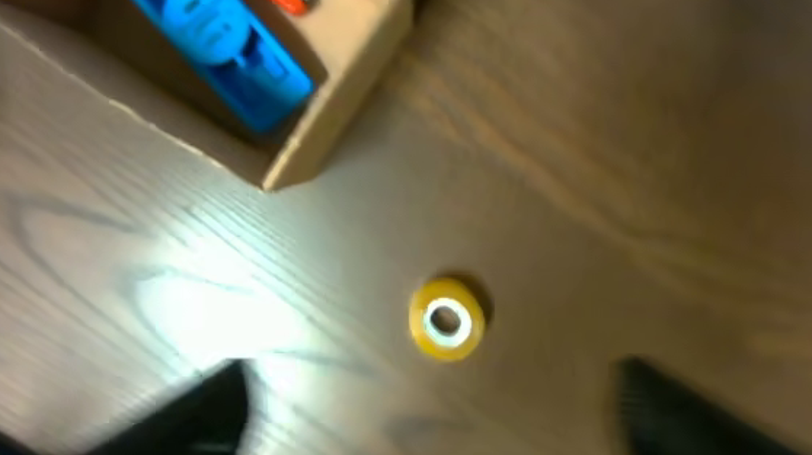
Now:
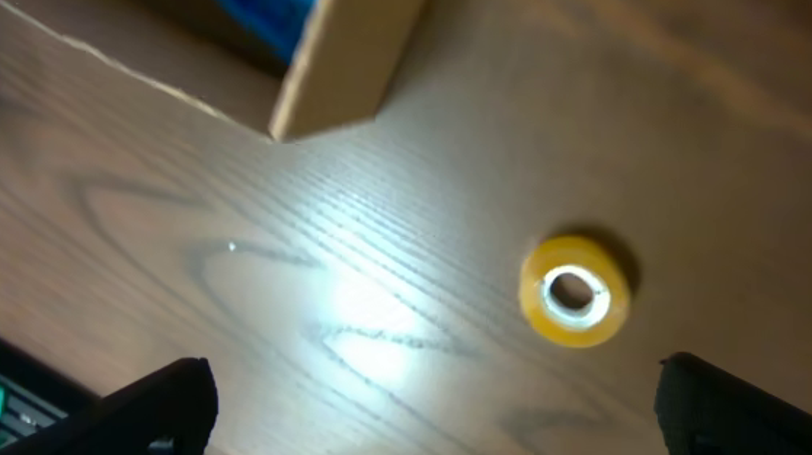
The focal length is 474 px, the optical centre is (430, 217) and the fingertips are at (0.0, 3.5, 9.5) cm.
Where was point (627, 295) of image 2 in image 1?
[483, 323]
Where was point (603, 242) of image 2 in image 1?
[469, 284]
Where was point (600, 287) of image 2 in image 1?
[465, 316]
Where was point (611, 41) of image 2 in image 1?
[483, 150]
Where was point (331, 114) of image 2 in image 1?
[295, 176]
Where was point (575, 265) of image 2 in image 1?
[449, 300]
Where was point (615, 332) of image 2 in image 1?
[474, 349]
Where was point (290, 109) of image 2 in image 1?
[280, 172]
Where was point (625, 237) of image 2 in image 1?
[484, 283]
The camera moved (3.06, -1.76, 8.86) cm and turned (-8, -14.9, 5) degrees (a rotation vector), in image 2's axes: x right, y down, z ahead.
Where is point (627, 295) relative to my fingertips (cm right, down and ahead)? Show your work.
Same point in image 1: (483, 323)
Lens distortion: small
Without the rotation = (483, 323) rotated by (8, 14.9, -5) degrees = (619, 249)
Disparity in y = 249 - 295 = -46 px
Pixels from centre = 249 - 217 = 32 px
Depth = (focal length * move down - pixels from centre * move ahead) / disparity = (474 * (-1.76) - 32 * 8.86) / (-46) = (-834.24 - 283.52) / (-46) = -1117.76 / (-46) = 24.3 cm
Right of the camera = (x - centre x) * depth / focal length = (627 - 430) * 24.3 / 474 = 10.1 cm
Down from the camera = (y - centre y) * depth / focal length = (295 - 217) * 24.3 / 474 = 4.0 cm
Offset = (right, down, depth) - fingertips = (10.1, 4.0, 24.3) - (0.0, 3.5, 9.5) = (10.1, 0.5, 14.8) cm
Between the fingers? no
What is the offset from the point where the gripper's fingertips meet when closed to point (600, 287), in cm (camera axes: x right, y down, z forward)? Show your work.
Same point in image 1: (465, 316)
Lens distortion: small
Without the rotation = (465, 316) rotated by (8, 14.9, -5) degrees = (599, 243)
Disparity in y = 243 - 287 = -44 px
Pixels from centre = 243 - 217 = 26 px
Depth = (focal length * move down - pixels from centre * move ahead) / disparity = (474 * (-1.76) - 26 * 8.86) / (-44) = (-834.24 - 230.36) / (-44) = -1064.6 / (-44) = 24.2 cm
Right of the camera = (x - centre x) * depth / focal length = (600 - 430) * 24.2 / 474 = 8.7 cm
Down from the camera = (y - centre y) * depth / focal length = (287 - 217) * 24.2 / 474 = 3.6 cm
Offset = (right, down, depth) - fingertips = (8.7, 3.6, 24.2) - (0.0, 3.5, 9.5) = (8.7, 0.1, 14.7) cm
Between the fingers? no
